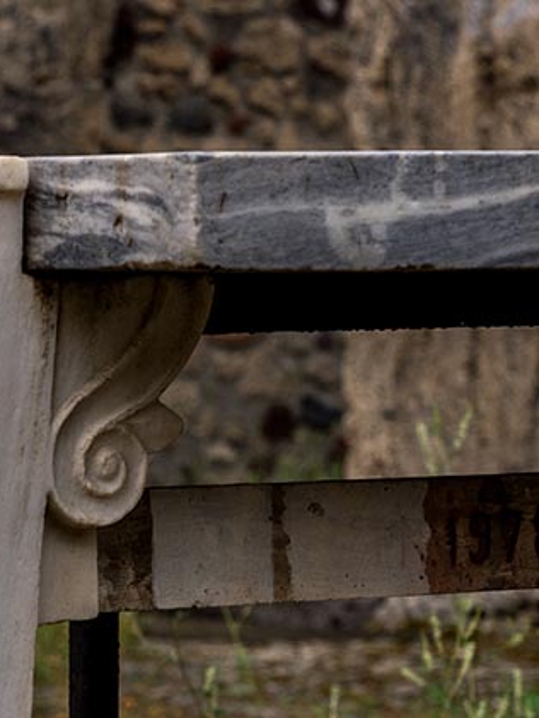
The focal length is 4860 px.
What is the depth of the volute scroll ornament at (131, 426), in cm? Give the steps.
Edge pixels: (115, 276), (91, 619)
Real span ≈ 31.4 cm
Apparent span = √((115 − 91)² + (619 − 276)²) = 344 px
Distance = focal length × real span / apparent span = 4860 × 31.4 / 344 = 443.6 cm
